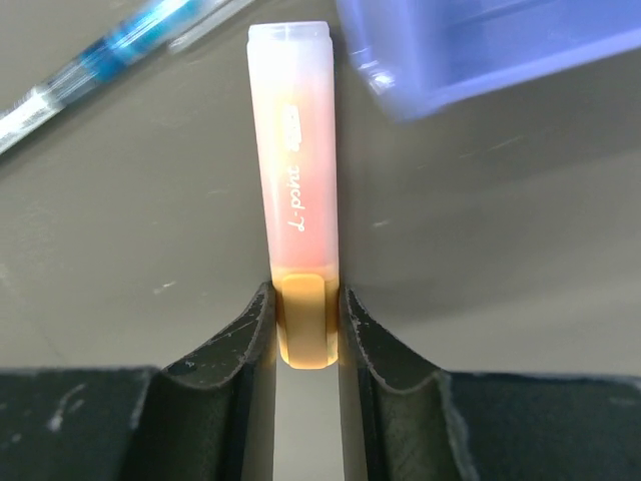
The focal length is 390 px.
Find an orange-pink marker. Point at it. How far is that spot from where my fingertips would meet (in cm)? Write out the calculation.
Where the fingertips would meet: at (310, 297), depth ≈ 14.9 cm
Orange-pink marker: at (290, 55), depth ≈ 10.4 cm
Forward = object depth − fingertip depth = 10.4 − 14.9 = -4.5 cm
Right of the fingertips ≈ -0.4 cm
Down from the fingertips ≈ -7.0 cm
Straight-line distance = √(forward² + right² + down²) = √((-4.5)² + (-0.4)² + (-7.0)²) = 8.3 cm
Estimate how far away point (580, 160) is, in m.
0.126
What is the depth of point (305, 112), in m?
0.110
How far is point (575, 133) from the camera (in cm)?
12.2
